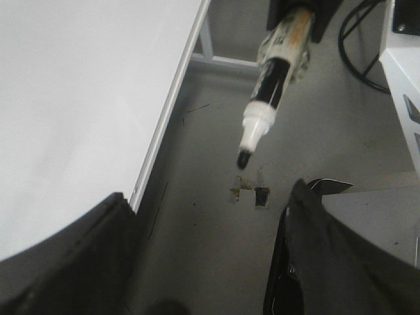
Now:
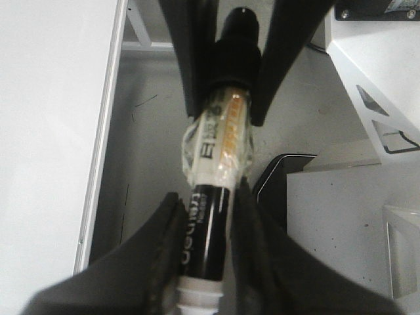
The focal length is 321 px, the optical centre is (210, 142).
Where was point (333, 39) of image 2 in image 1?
[387, 47]
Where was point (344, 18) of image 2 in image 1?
[400, 30]
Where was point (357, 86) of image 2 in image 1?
[404, 96]
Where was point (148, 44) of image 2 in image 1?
[210, 57]
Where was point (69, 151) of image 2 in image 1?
[141, 112]
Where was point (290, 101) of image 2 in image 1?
[336, 130]
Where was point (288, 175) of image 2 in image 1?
[324, 196]
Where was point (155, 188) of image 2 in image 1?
[192, 188]
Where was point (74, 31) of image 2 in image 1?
[163, 18]
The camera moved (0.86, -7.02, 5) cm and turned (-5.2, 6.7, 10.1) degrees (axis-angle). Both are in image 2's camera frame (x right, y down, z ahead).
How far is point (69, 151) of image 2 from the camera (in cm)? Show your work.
Same point in image 1: (141, 112)
Lens distortion: small
Without the rotation = (141, 112) rotated by (5.2, -6.7, -10.1) degrees = (93, 97)
Shift in y = 97 − 151 = -54 px
Pixels from centre = 97 − 142 = -45 px
Depth = (focal length × move down − pixels from centre × move ahead) ÷ shift = (321 × (-7.02) − (-45) × 5) ÷ (-54) = (-2253.42 − (-225)) ÷ (-54) = -2028.42 ÷ (-54) = 37.6 cm
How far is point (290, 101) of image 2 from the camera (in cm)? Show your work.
Same point in image 1: (336, 130)
Lens distortion: small
Without the rotation = (336, 130) rotated by (5.2, -6.7, -10.1) degrees = (289, 84)
Shift in y = 84 − 101 = -17 px
Pixels from centre = 84 − 142 = -58 px
Depth = (focal length × move down − pixels from centre × move ahead) ÷ shift = (321 × (-7.02) − (-58) × 5) ÷ (-17) = (-2253.42 − (-290)) ÷ (-17) = -1963.42 ÷ (-17) = 115.5 cm
